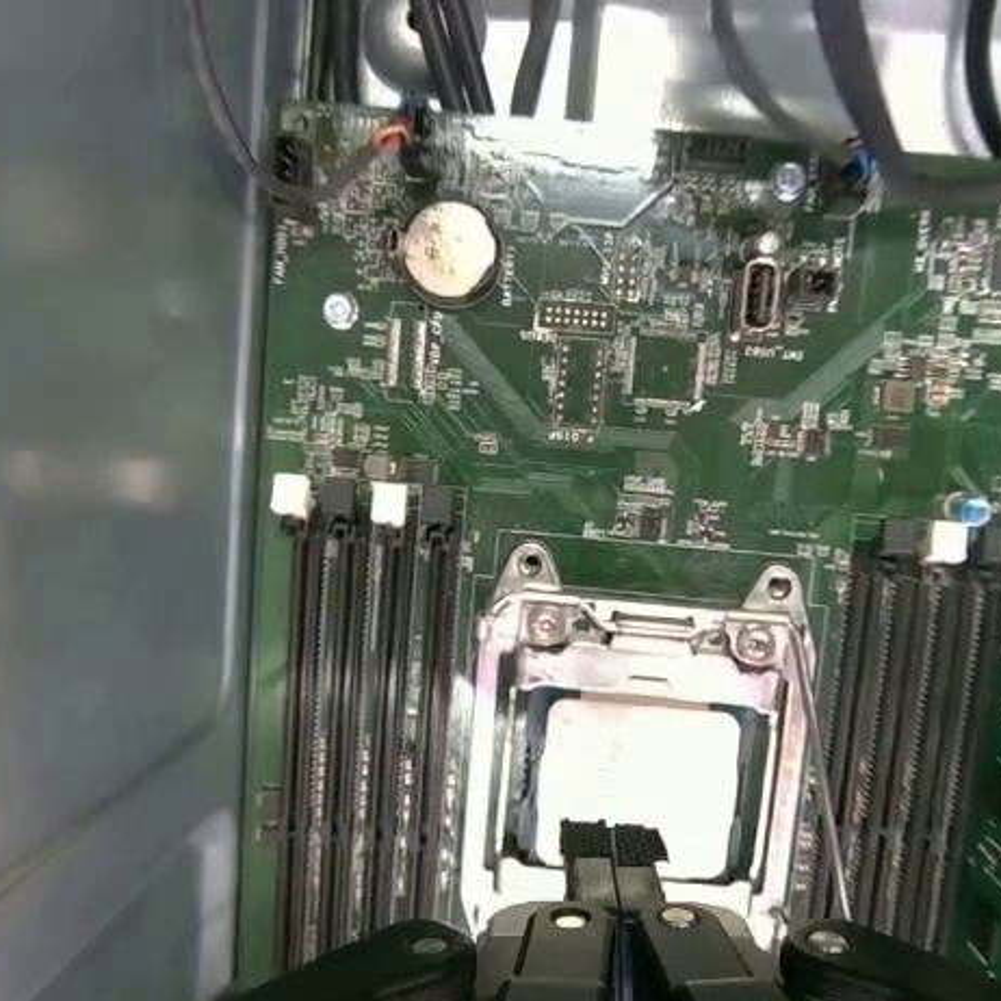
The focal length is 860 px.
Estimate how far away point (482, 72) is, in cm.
19.6
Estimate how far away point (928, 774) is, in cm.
19.6
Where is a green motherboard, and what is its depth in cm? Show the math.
Pixel: (666, 367)
Edges: (747, 882), (768, 143)
Size in pixels = √((768 - 747)² + (882 - 143)²) = 739 px
Real size ≈ 16.5 cm
Depth = focal length · real size / size in pixels = 860 · 16.5 / 739 = 19.2 cm
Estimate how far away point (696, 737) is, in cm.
19.1
